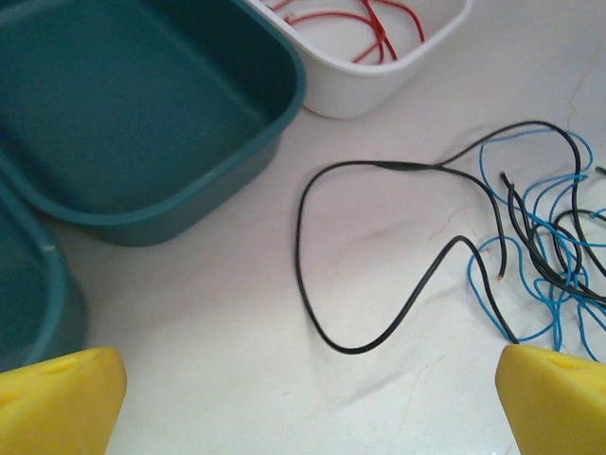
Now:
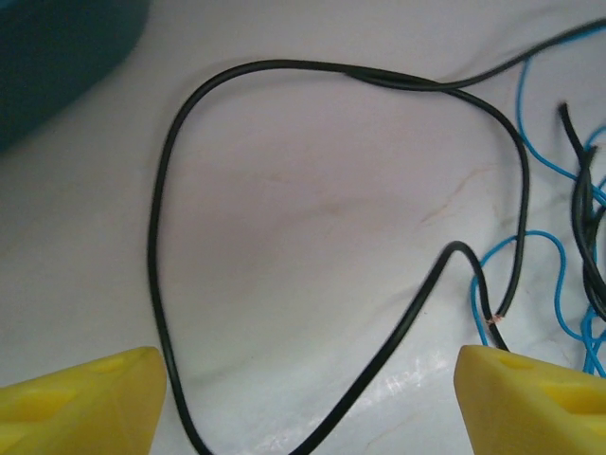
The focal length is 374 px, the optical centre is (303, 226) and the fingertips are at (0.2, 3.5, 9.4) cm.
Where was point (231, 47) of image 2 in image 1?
[318, 159]
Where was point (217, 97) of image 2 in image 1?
[320, 181]
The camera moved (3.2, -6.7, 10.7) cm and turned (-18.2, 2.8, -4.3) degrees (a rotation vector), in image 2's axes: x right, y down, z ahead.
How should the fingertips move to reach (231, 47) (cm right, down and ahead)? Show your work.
Match in image 1: (318, 159)
Lens distortion: small
Without the rotation = (318, 159) rotated by (18.2, -2.8, 4.3) degrees = (311, 25)
Parallax in x = 311 - 231 = 80 px
Pixels from centre = 311 - 303 = 8 px
Depth = (focal length × move right - pixels from centre × move ahead) / parallax = (374 × 3.2 - 8 × 10.7) / 80 = (1196.8 - 85.6) / 80 = 1111.2 / 80 = 13.9 cm
Right of the camera = (x - centre x) × depth / focal length = (231 - 303) × 13.9 / 374 = -2.7 cm
Down from the camera = (y - centre y) × depth / focal length = (47 - 226) × 13.9 / 374 = -6.7 cm
Offset = (right, down, depth) - fingertips = (-2.7, -6.7, 13.9) - (0.2, 3.5, 9.4) = (-2.9, -10.2, 4.5) cm
Between the fingers? no
